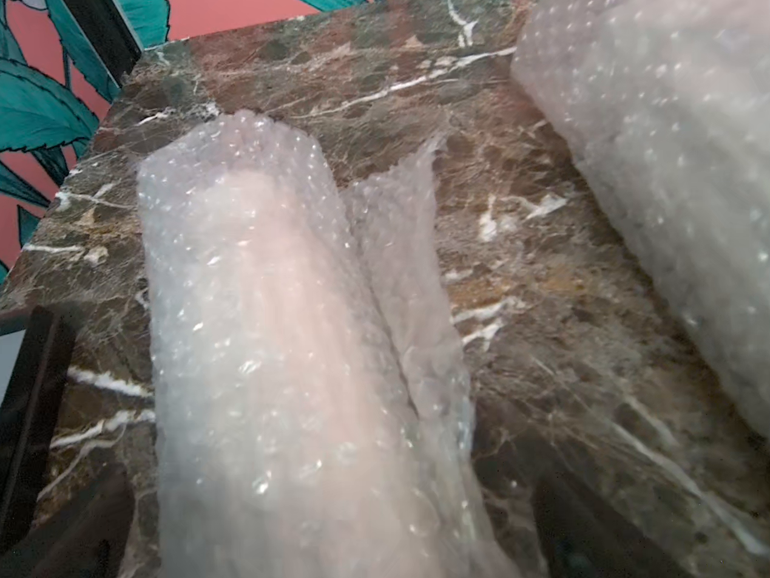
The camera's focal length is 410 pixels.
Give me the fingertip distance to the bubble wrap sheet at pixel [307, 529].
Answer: 1.1 cm
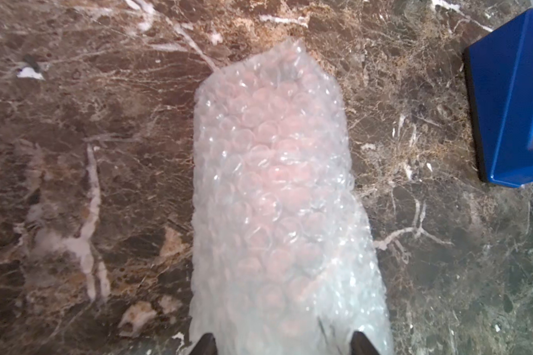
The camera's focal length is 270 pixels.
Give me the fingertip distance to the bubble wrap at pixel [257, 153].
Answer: 6.8 cm
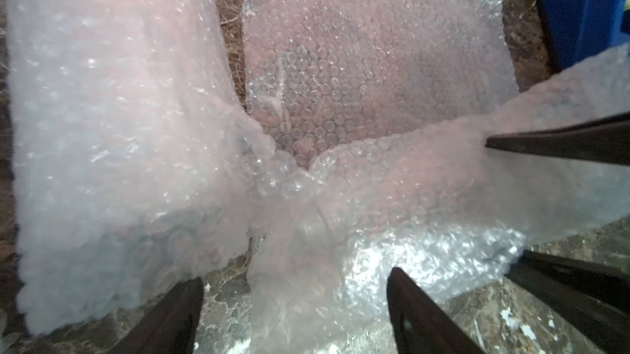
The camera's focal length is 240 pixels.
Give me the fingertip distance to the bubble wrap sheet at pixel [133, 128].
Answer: 8.4 cm
